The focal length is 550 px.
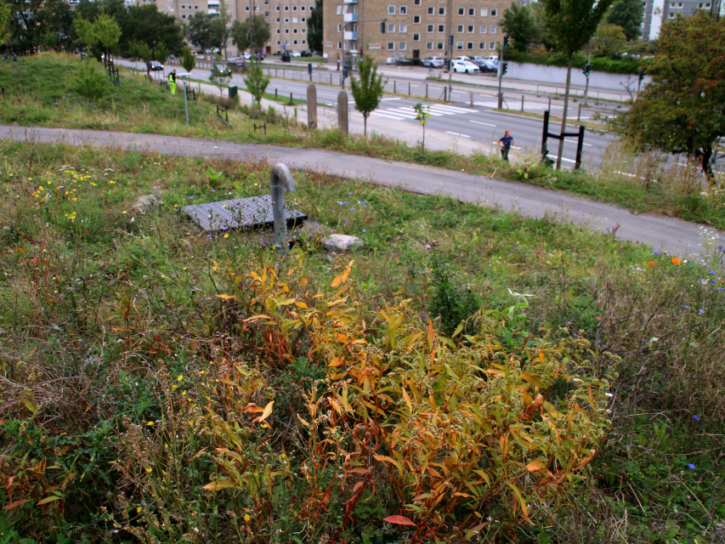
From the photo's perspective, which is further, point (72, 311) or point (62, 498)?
point (72, 311)

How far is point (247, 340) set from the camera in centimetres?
340

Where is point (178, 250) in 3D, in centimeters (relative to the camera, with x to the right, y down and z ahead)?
(-176, -21, 516)

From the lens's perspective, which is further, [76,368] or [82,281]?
[82,281]

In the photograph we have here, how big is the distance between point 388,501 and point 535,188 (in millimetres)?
8428

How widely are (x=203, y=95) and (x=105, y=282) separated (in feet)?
91.9

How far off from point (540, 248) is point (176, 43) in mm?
51618

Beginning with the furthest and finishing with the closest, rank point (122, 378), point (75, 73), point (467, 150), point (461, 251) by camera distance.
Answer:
point (75, 73)
point (467, 150)
point (461, 251)
point (122, 378)

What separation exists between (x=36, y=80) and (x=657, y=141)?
23.8 meters

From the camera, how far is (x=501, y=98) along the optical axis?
105ft

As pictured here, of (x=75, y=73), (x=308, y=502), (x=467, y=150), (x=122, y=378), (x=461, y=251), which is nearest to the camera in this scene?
(x=308, y=502)

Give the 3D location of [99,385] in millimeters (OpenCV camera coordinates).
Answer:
(-1350, 583, 2771)

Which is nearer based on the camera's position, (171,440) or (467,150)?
(171,440)

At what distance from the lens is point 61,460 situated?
243 cm

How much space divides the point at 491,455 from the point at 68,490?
194cm

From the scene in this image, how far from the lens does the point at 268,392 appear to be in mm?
2741

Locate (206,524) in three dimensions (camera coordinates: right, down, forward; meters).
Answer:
(-0.63, 1.02, 2.19)

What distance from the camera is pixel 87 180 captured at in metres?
7.81

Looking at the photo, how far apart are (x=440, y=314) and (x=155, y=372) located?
1.92 metres

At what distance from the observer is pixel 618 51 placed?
43346 millimetres

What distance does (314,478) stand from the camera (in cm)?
221

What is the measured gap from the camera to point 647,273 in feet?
17.2

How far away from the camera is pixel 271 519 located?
7.10 feet
